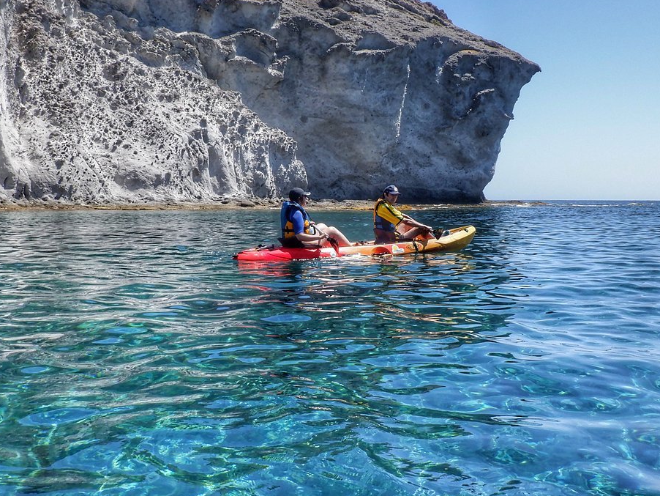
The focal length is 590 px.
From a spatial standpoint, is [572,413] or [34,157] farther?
[34,157]

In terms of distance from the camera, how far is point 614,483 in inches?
125

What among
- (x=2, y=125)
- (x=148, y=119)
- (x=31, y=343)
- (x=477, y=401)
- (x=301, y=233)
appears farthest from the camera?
(x=148, y=119)

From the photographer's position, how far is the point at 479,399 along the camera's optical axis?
4.37 metres

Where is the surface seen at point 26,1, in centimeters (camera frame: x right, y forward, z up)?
(-1555, 3123, 1268)

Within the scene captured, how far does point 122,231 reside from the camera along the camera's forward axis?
60.1ft

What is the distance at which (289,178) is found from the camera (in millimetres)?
41950

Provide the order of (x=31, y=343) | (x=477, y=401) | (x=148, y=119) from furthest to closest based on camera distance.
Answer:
1. (x=148, y=119)
2. (x=31, y=343)
3. (x=477, y=401)

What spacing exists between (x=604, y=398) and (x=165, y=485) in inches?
125

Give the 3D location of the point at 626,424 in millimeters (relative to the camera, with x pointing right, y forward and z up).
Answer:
(1995, 3916, -1185)

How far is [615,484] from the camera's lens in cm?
315

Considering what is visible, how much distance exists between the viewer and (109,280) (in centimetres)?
953

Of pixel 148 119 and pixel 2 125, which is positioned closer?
pixel 2 125

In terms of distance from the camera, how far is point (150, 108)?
115 feet

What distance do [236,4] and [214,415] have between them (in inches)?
1566

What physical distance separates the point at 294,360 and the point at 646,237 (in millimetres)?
19332

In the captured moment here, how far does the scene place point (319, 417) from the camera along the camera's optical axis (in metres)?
4.01

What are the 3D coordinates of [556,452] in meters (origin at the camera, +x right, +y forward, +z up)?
(1.36, 3.52, -1.23)

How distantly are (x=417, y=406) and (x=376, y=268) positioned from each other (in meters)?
7.22

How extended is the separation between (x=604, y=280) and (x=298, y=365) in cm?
718

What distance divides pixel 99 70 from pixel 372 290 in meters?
30.5

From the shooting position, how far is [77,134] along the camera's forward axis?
104ft

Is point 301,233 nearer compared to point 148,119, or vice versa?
point 301,233
